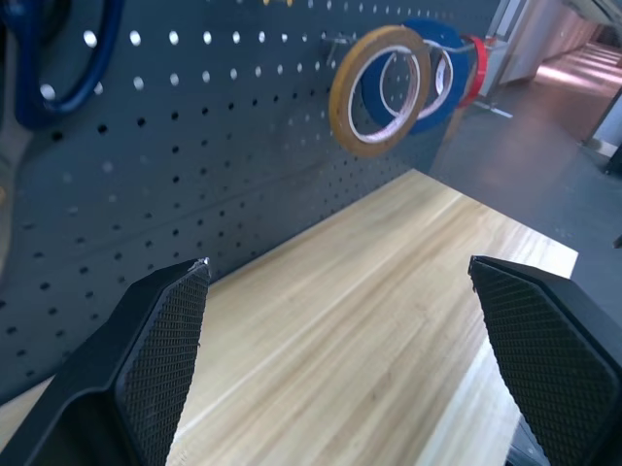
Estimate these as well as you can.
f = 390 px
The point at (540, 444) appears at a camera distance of 7.3 centimeters.
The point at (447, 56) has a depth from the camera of 37.3 centimeters.
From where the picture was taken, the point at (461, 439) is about 29.9 centimeters away.
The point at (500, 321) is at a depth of 9.0 centimeters.
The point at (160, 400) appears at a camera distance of 7.1 centimeters.
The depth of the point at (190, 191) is 29.3 centimeters.
